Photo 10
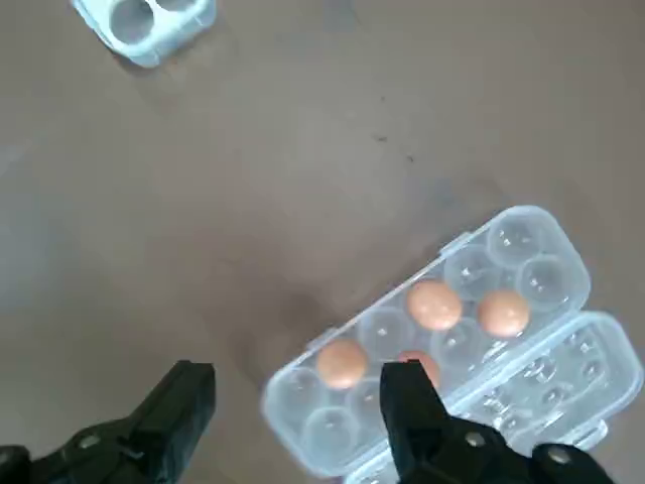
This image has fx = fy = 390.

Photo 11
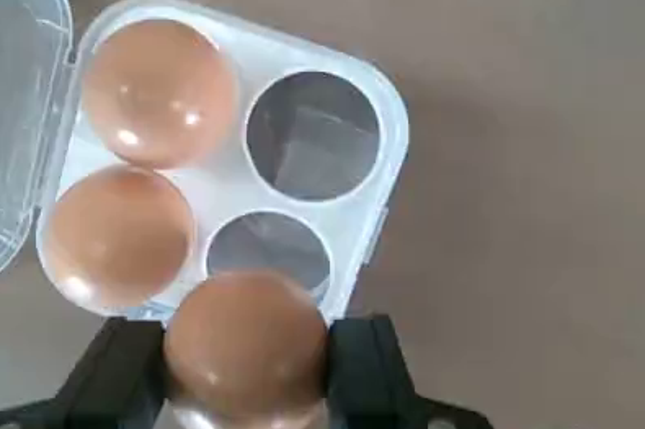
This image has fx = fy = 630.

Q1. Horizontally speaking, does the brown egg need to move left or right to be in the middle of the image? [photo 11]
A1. right

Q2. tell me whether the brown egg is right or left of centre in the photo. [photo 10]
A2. right

